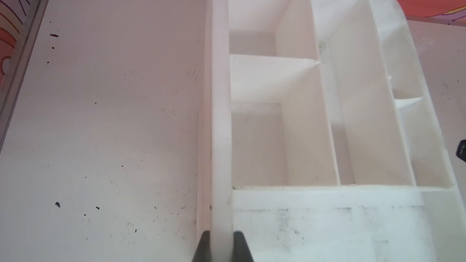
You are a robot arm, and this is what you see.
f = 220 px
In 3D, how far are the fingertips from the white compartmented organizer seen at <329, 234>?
That's about 87 millimeters.
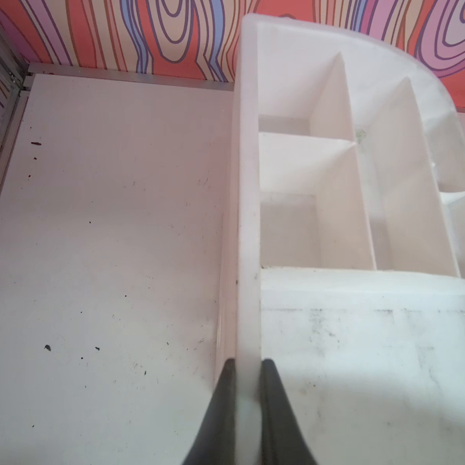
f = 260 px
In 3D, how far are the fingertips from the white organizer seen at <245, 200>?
That's about 61 millimeters.
